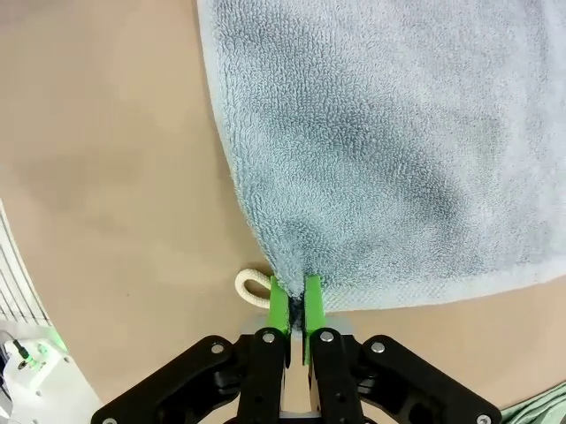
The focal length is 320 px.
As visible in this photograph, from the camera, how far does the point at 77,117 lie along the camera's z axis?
0.425ft

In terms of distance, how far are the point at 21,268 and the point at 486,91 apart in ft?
1.73

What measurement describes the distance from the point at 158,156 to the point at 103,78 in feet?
0.16

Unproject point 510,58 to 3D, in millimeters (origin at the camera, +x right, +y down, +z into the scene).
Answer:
(108, -77, 112)

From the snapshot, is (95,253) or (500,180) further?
(95,253)

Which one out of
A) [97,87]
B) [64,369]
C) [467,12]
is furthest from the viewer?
[64,369]

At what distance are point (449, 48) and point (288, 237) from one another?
113 millimetres

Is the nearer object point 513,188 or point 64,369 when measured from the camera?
point 513,188

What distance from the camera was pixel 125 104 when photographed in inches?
5.05

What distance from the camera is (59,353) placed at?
1.193 ft

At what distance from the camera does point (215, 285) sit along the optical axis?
16.7 centimetres

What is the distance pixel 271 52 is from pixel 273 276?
0.328 ft

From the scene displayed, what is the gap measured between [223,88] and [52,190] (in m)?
0.11

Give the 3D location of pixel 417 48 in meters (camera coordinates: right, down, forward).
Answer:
(0.056, -0.072, 0.113)

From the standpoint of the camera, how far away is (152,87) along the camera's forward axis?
0.13 meters

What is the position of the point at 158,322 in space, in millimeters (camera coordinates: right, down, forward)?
(-77, 64, 179)

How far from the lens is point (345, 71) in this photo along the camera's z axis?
0.12 metres

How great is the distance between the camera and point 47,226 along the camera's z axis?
6.05 inches

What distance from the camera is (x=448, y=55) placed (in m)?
0.11

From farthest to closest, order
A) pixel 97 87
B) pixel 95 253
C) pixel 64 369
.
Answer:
pixel 64 369
pixel 95 253
pixel 97 87

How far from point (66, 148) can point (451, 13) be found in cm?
19.4

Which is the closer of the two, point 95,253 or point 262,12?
point 262,12

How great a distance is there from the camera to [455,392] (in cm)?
7.7
